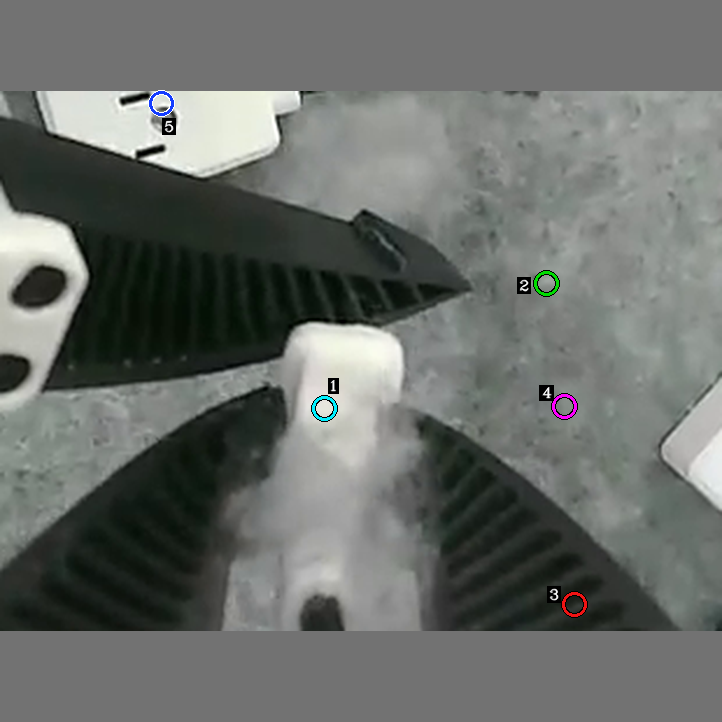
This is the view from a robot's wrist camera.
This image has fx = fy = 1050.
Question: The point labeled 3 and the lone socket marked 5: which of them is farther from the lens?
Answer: lone socket marked 5

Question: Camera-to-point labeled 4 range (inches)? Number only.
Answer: 11.3

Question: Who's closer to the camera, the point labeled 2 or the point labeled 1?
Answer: point labeled 1

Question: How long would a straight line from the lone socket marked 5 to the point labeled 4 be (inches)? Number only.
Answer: 5.3

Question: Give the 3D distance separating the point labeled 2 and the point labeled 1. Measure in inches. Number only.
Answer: 6.6

